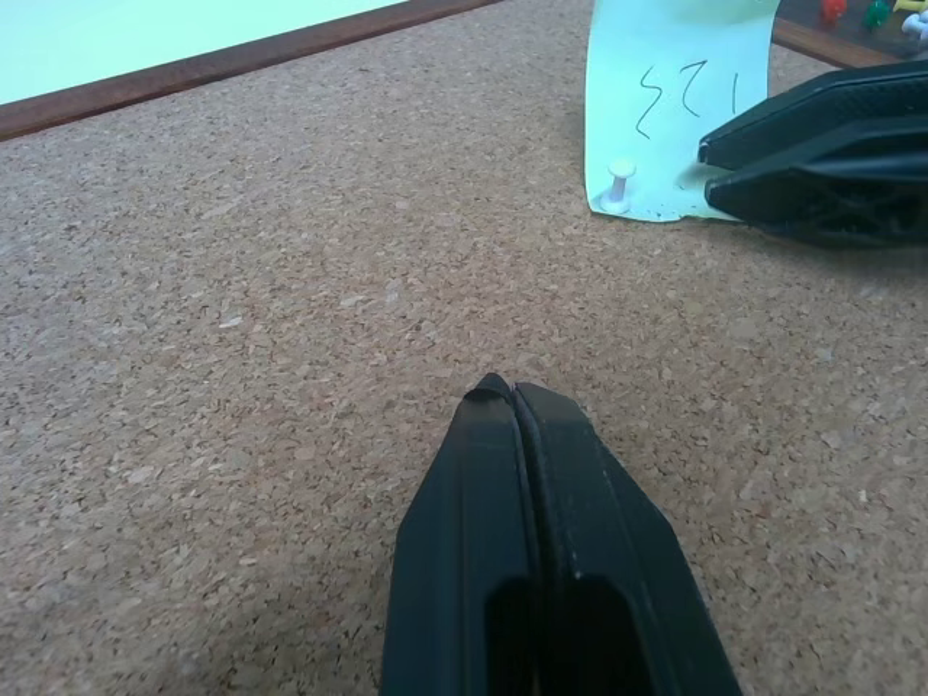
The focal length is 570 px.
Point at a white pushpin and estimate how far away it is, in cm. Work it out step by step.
Pixel: (614, 202)
Endpoints: (613, 213), (622, 159)
Size in pixels = √((622 − 613)² + (213 − 159)²) = 55 px
Physical size ≈ 1.3 cm
Depth = focal length × physical size / size in pixels = 570 × 1.3 / 55 = 13.5 cm
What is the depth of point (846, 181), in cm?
11.9
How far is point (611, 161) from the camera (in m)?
0.155
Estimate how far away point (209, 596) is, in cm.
8.2
